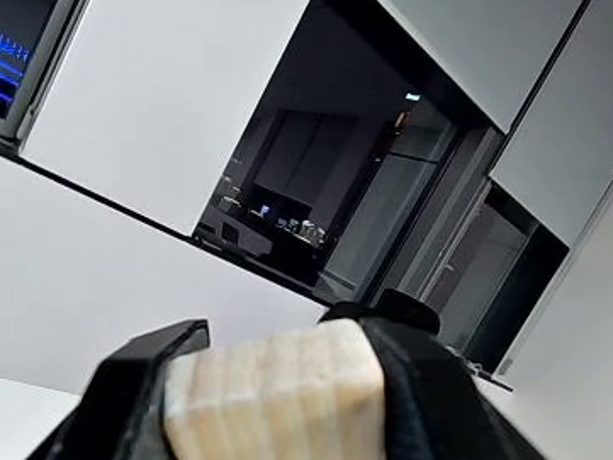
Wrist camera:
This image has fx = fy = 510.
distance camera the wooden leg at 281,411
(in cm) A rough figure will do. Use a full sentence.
From the viewpoint of this photo, the wooden leg at 281,411 is 7 centimetres away.
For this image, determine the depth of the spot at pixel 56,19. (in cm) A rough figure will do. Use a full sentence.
The depth of the spot at pixel 56,19 is 123 centimetres.
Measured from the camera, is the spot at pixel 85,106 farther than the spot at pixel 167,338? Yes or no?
yes
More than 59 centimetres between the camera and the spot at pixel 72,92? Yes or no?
yes
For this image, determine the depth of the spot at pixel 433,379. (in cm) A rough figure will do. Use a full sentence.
From where the picture was taken, the spot at pixel 433,379 is about 7 centimetres away.
